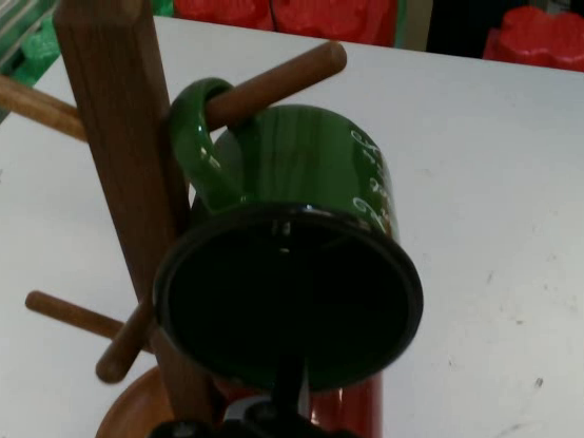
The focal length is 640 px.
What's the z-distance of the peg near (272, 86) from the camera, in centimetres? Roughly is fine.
19 cm
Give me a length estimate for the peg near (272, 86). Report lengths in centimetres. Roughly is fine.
5 cm
